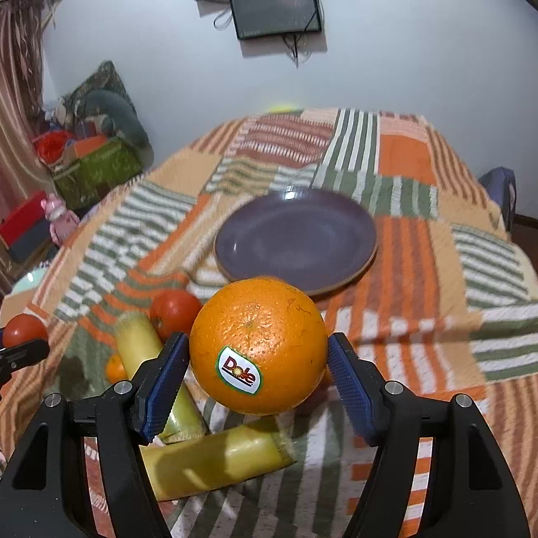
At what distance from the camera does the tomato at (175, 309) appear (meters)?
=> 0.198 meters
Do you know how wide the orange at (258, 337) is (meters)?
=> 0.060 meters
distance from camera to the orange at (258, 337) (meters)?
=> 0.097 meters
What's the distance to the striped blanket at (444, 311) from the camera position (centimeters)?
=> 19.0 centimeters
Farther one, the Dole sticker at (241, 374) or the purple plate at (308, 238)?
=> the purple plate
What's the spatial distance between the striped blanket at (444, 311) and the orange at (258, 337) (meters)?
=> 0.198 meters
